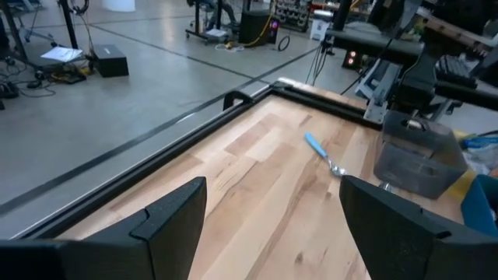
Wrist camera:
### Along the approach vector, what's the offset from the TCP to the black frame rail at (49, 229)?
6.2 inches

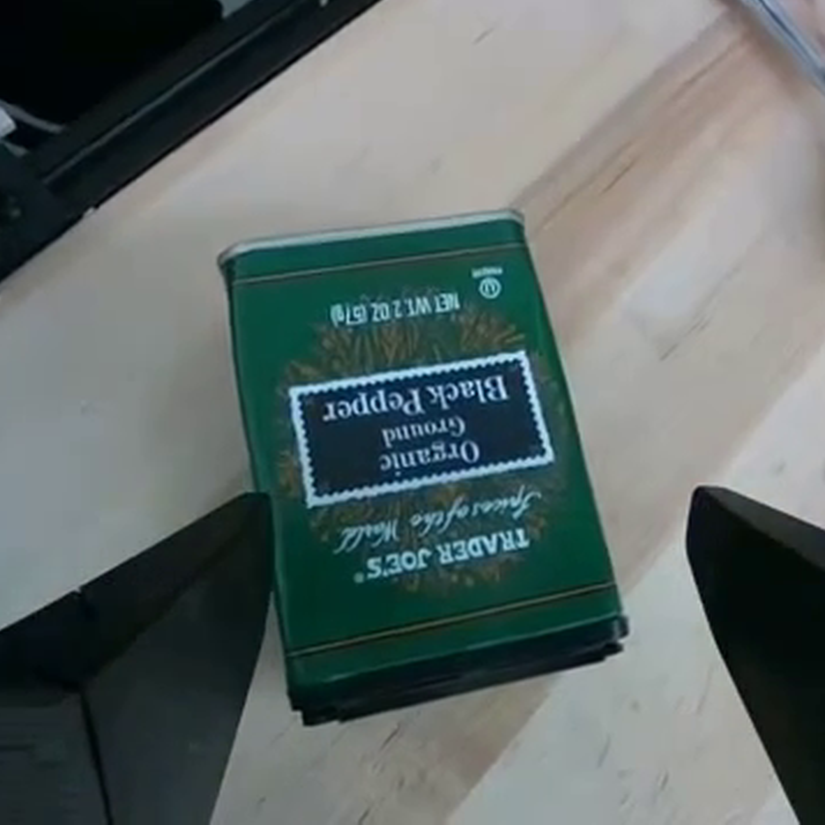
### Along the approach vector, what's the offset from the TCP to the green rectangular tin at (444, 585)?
0.4 inches

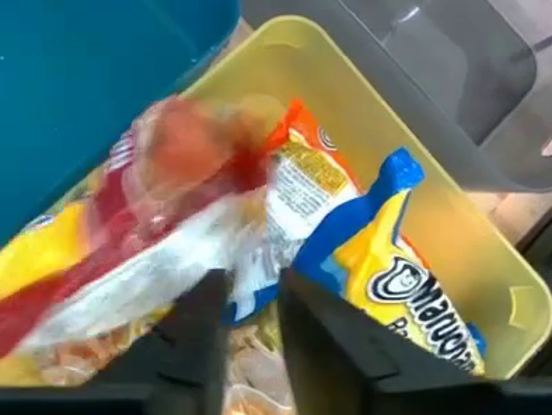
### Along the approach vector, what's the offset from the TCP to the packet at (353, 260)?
0.8 inches

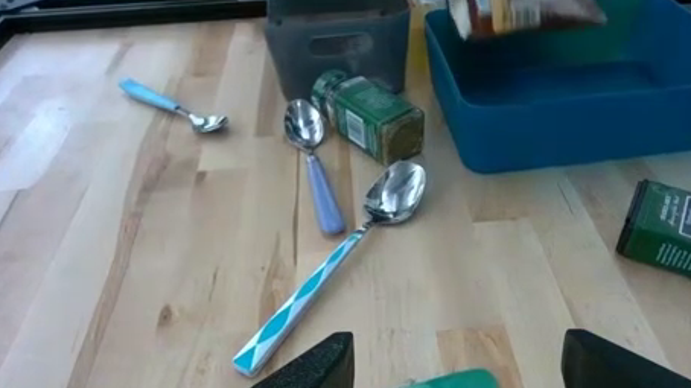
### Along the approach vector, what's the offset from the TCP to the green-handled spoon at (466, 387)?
5.4 inches

